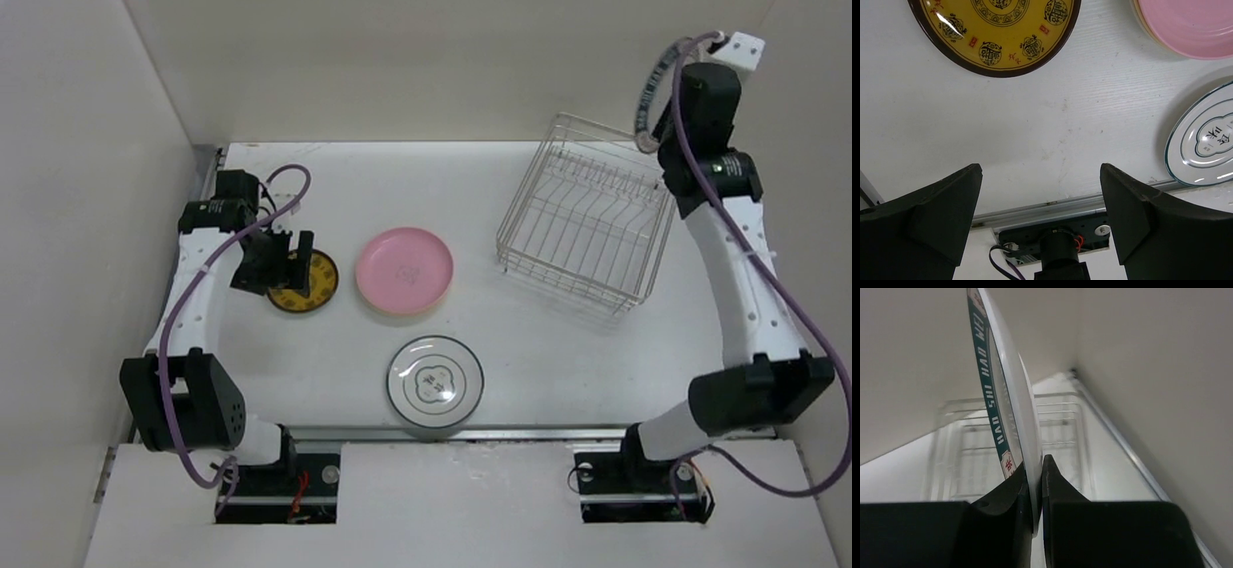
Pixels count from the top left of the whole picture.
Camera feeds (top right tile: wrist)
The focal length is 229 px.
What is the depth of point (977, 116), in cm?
27.8
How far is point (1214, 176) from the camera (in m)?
0.370
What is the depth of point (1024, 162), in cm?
32.4
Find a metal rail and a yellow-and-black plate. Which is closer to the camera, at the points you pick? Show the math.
Metal rail: pixel (1052, 207), depth ≈ 37.9 cm
Yellow-and-black plate: pixel (1000, 34), depth ≈ 22.5 cm
Compare the depths: 22.5 < 37.9
Answer: yellow-and-black plate
